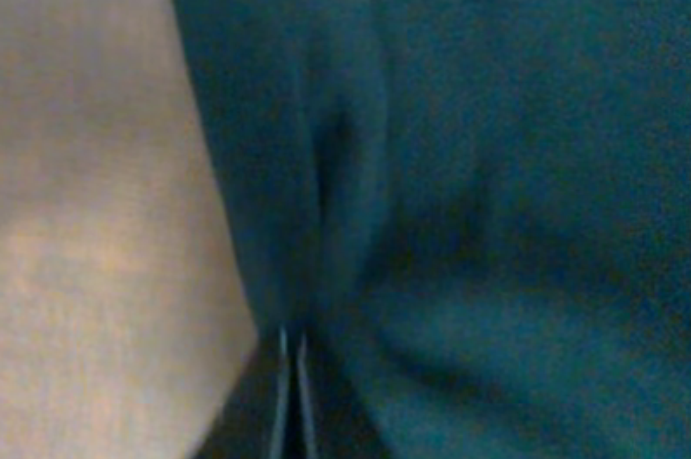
Q1. How do I reposition the tool tip sideways and up or down so it's aimed at the black cloth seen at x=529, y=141? Answer in m.
A1. right: 0.077m, then up: 0.000m

Q2. What is the remaining forward travel for the fingers to reach the black cloth? Answer in m.
A2. about 0.097m

